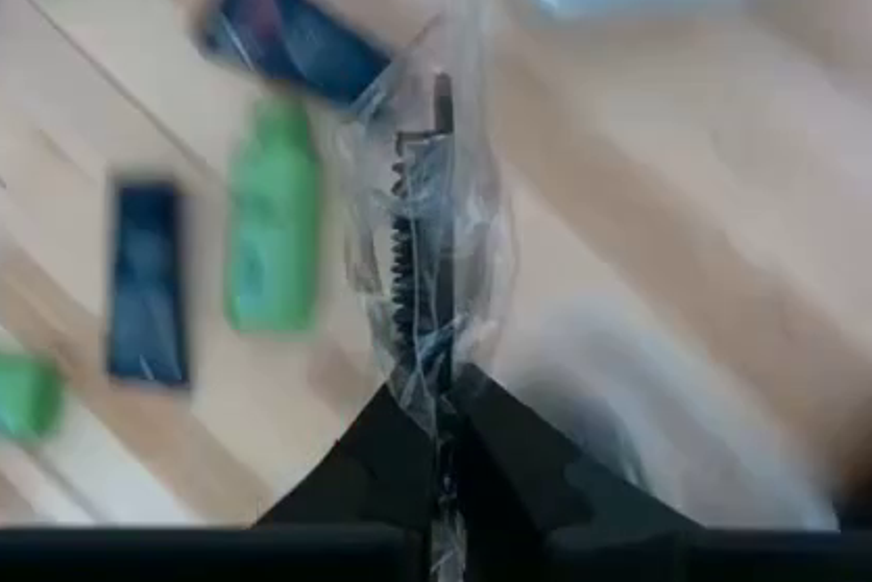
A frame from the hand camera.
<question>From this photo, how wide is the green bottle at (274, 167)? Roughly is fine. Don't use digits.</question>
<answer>four centimetres</answer>
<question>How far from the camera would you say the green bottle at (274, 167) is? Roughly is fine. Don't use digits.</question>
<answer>twenty-eight centimetres</answer>
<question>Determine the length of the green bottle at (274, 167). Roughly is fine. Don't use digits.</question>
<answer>ten centimetres</answer>
